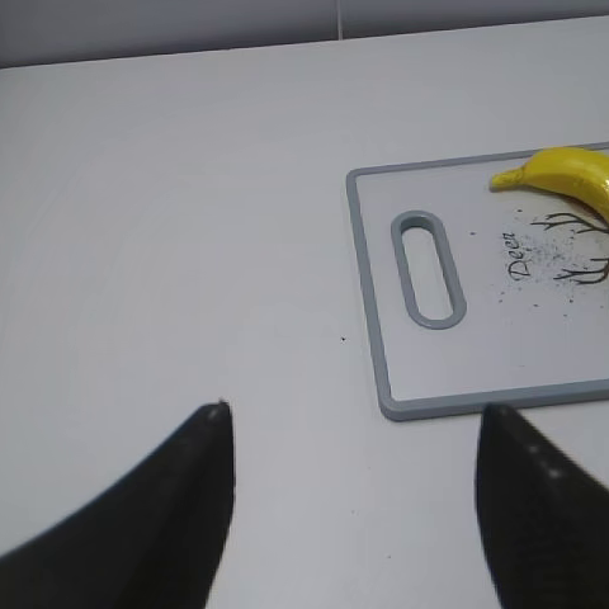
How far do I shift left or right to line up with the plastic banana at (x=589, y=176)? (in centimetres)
Right by 17.5 centimetres.
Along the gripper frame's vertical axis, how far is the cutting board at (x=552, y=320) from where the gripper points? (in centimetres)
Down by 9.4 centimetres.
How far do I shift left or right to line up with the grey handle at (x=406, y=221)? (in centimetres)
Right by 4.4 centimetres.
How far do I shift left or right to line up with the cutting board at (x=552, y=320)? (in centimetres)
Right by 13.4 centimetres.
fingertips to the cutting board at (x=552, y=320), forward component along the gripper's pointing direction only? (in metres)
0.278 metres.
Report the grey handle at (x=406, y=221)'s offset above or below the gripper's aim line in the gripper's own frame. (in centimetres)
Down by 4.9 centimetres.
